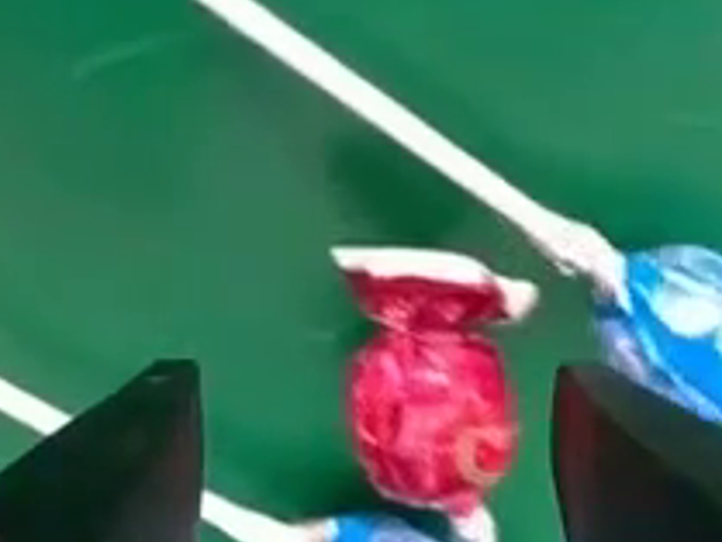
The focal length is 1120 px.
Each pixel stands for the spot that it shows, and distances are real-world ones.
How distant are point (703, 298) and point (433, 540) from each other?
0.049 meters

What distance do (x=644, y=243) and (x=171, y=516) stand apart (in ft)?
0.233

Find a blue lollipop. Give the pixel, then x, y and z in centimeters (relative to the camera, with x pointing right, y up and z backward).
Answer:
[713,340], at (3.7, -0.7, -12.0)

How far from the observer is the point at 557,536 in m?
0.162

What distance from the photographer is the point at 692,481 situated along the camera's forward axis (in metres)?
0.080

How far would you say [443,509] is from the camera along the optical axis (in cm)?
13.6

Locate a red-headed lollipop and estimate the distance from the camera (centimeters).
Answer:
[426,412], 12.8 centimeters

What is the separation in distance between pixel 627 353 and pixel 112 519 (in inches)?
2.70

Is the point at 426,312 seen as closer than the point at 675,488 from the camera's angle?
No

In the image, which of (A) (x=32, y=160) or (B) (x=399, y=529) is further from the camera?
(B) (x=399, y=529)

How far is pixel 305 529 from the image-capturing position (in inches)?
5.88

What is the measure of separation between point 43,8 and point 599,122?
0.061 m

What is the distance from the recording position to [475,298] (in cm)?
12.7

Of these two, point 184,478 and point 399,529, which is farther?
point 399,529

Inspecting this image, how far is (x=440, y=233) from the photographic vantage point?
13.1 centimetres

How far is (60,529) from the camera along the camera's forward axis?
0.228 ft

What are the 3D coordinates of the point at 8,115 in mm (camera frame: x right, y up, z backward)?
(-38, 17, -118)

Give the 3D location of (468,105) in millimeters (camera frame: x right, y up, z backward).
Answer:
(12, 18, -123)

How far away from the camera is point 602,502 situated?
9.6 cm
